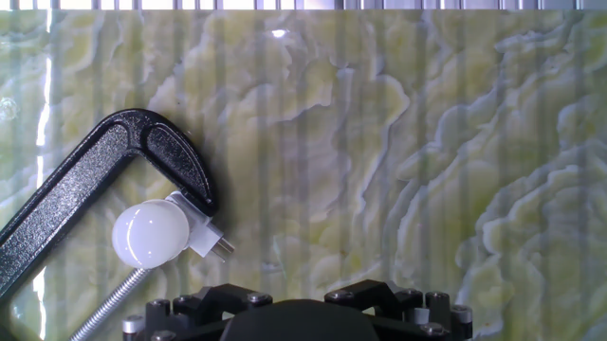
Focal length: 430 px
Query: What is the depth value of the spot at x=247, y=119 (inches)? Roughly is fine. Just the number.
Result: 16
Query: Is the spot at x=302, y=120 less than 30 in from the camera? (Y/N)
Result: Y
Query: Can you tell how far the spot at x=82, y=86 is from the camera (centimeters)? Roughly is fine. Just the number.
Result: 42
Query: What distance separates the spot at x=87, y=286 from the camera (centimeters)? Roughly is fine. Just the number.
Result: 42
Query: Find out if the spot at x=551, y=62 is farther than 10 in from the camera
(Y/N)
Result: Y
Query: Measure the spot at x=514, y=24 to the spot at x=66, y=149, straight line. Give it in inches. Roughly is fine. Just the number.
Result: 18
